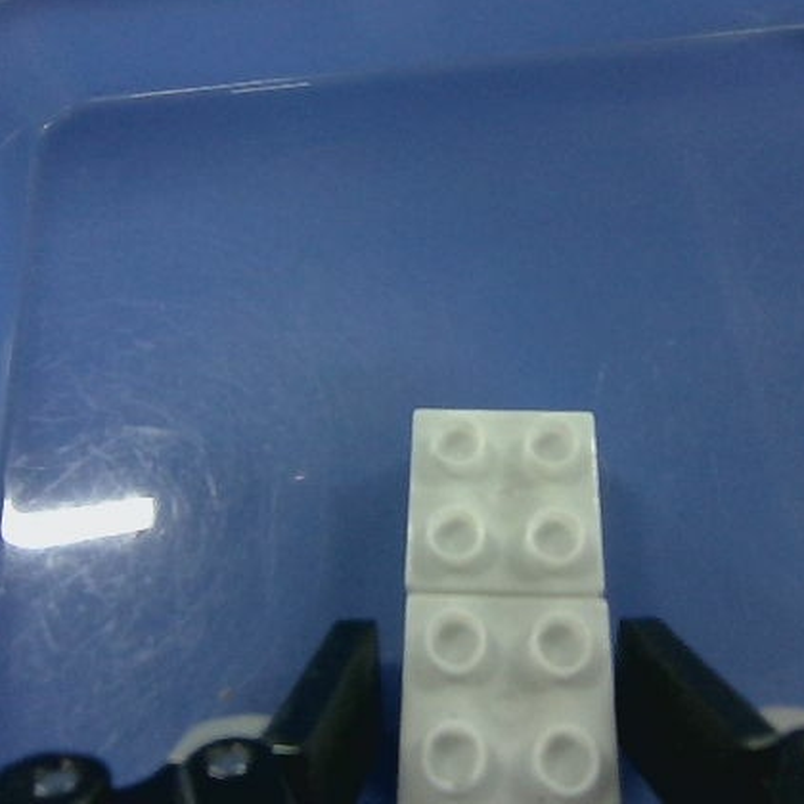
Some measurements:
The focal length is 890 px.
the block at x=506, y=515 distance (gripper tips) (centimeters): 3.2
